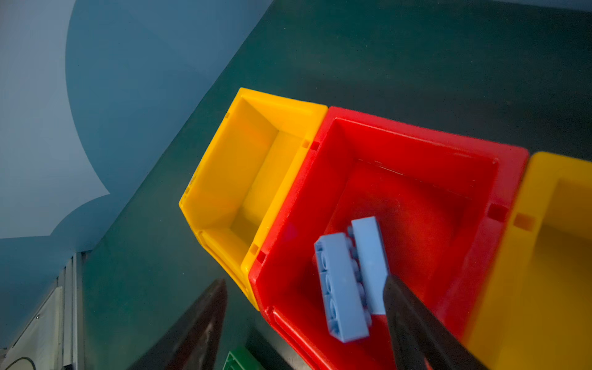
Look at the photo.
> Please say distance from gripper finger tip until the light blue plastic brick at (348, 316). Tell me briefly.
Something like 7.7 centimeters.
